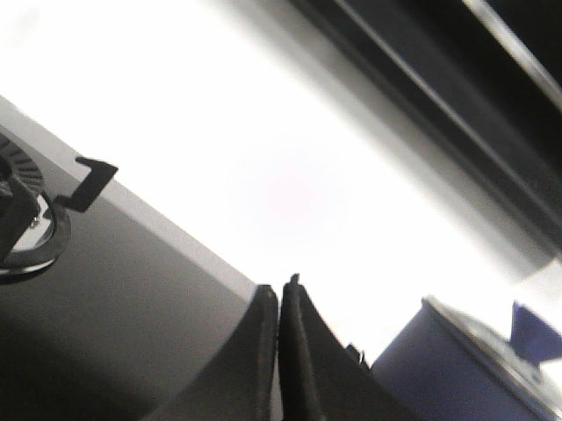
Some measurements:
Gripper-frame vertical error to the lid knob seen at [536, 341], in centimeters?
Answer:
The up/down move of the end effector in its own frame that lines it up with the lid knob seen at [536, 341] is 16.3 centimeters down.
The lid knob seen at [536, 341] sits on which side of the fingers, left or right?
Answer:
Relative to the end effector, the lid knob seen at [536, 341] falls on the right.
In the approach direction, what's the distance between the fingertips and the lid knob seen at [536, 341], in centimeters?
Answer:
The fingertips would come level with the lid knob seen at [536, 341] after a forward move of 18.7 centimeters.
